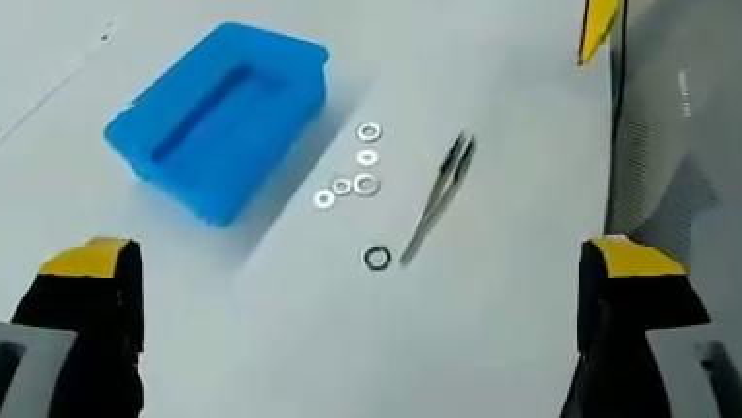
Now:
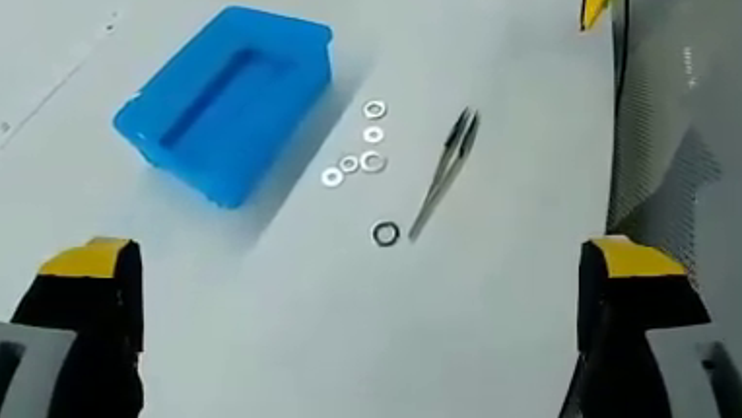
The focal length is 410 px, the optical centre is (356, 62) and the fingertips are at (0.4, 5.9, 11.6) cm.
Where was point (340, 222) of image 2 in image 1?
[332, 244]
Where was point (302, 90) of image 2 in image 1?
[296, 109]
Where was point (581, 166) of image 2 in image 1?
[577, 193]
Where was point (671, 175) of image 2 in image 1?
[667, 202]
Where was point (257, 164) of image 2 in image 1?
[248, 182]
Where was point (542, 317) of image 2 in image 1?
[536, 340]
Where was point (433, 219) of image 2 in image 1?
[425, 244]
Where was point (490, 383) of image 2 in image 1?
[482, 406]
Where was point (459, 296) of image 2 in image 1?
[451, 321]
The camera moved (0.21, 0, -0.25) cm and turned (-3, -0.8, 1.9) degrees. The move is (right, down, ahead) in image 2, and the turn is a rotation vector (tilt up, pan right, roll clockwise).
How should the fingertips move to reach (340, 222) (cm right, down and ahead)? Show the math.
In image 1: (332, 244)
Lens distortion: small
With the camera's turn undone = (332, 244) rotated by (3, 0.8, -1.9) degrees = (344, 219)
Parallax in x = 344 - 340 = 4 px, too small to triangulate
Estimated depth ~ 26.8 cm
Right of the camera ~ -1.1 cm
Down from the camera ~ 11.0 cm
Offset = (right, down, depth) - fingertips = (-1.1, 11.0, 26.8) - (0.4, 5.9, 11.6) = (-1.5, 5.1, 15.2) cm
Between the fingers? no
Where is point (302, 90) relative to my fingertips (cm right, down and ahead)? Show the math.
In image 1: (296, 109)
Lens distortion: small
With the camera's turn undone = (296, 109) rotated by (3, 0.8, -1.9) degrees = (303, 89)
Parallax in x = 303 - 302 = 1 px, too small to triangulate
Estimated depth ~ 32.7 cm
Right of the camera = (x - centre x) * depth / focal length = (302 - 356) * 32.7 / 410 = -4.3 cm
Down from the camera = (y - centre y) * depth / focal length = (90 - 62) * 32.7 / 410 = 2.2 cm
Offset = (right, down, depth) - fingertips = (-4.3, 2.2, 32.7) - (0.4, 5.9, 11.6) = (-4.7, -3.7, 21.1) cm
Between the fingers? no
